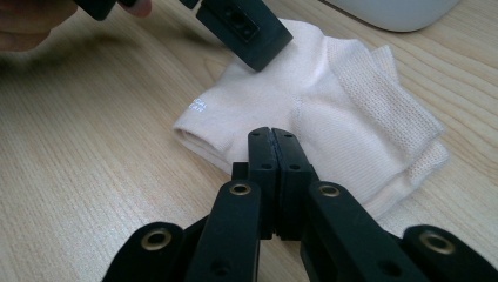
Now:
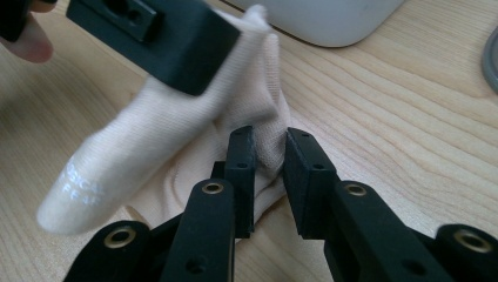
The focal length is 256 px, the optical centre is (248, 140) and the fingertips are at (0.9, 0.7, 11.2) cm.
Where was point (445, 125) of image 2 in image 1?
out of view
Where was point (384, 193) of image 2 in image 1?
[455, 164]
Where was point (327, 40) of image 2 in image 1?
[392, 25]
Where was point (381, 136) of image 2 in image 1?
[448, 114]
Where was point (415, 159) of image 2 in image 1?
[483, 136]
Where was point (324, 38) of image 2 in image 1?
[390, 23]
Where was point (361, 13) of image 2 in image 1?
[425, 4]
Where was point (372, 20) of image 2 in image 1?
[436, 11]
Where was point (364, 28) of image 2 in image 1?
[428, 17]
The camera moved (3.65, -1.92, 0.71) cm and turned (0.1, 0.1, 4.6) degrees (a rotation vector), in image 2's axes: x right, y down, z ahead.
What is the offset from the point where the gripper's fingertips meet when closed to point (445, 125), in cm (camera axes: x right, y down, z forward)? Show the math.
Same point in image 1: out of view, so can't triangulate
Estimated depth ≈ 12.2 cm
Right of the camera = (x − centre x) × depth ÷ focal length = (445 − 248) × 12.2 ÷ 256 = 9.4 cm
Down from the camera = (y − centre y) × depth ÷ focal length = (125 − 140) × 12.2 ÷ 256 = -0.7 cm
From the fingertips = (right, down, depth) − fingertips = (9.4, -0.7, 12.2) − (0.9, 0.7, 11.2) = (8.5, -1.4, 1.0) cm
Would the fingertips close on that exact spot? no
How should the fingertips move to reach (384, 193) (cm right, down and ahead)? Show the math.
Same point in image 1: (455, 164)
Lens distortion: small
With the camera's turn undone = (455, 164) rotated by (-0.1, -0.1, -4.6) degrees = (456, 148)
Parallax in x = 456 − 384 = 72 px
Pixels from centre = 456 − 248 = 208 px
Depth = (focal length × move right − pixels from centre × move ahead) ÷ parallax = (256 × 3.65 − 208 × 0.71) ÷ 72 = (934.4 − 147.68) ÷ 72 = 786.72 ÷ 72 = 10.9 cm
Right of the camera = (x − centre x) × depth ÷ focal length = (384 − 248) × 10.9 ÷ 256 = 5.8 cm
Down from the camera = (y − centre y) × depth ÷ focal length = (193 − 140) × 10.9 ÷ 256 = 2.3 cm
From the fingertips = (right, down, depth) − fingertips = (5.8, 2.3, 10.9) − (0.9, 0.7, 11.2) = (4.9, 1.6, -0.3) cm
Would the fingertips close on that exact spot? maybe
